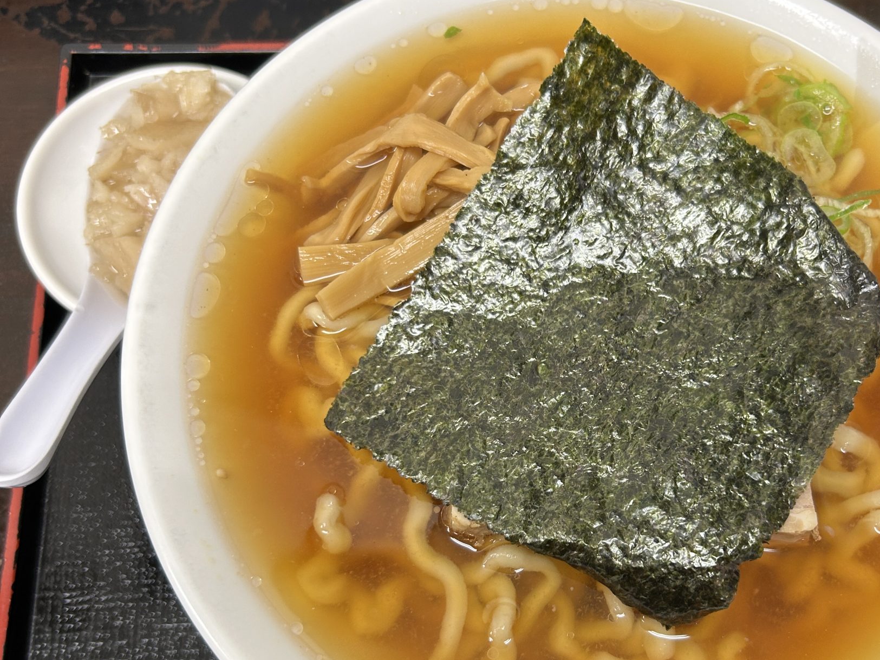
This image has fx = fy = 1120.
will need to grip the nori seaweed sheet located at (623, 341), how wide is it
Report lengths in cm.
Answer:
roughly 9.6 centimetres
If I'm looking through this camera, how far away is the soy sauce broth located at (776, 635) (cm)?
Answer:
roughly 25.4 centimetres
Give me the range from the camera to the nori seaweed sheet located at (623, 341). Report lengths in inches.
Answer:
roughly 9.4 inches
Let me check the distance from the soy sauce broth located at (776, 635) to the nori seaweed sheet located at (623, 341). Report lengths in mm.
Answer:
roughly 76 millimetres
